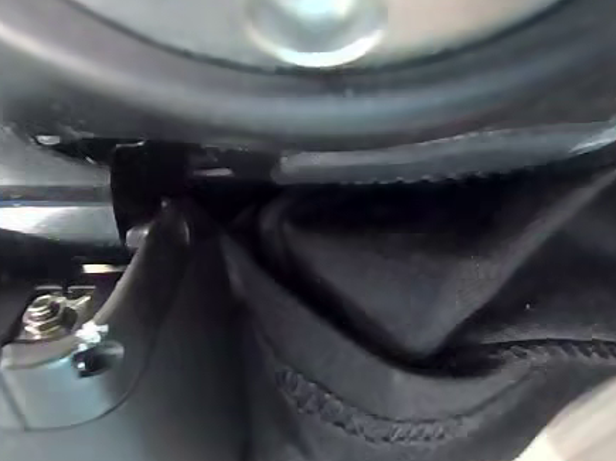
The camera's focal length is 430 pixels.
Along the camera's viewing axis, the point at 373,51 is 4.9 centimeters out.
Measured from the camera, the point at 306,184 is 6.9 centimeters away.
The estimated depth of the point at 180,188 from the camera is 7.0 centimeters.
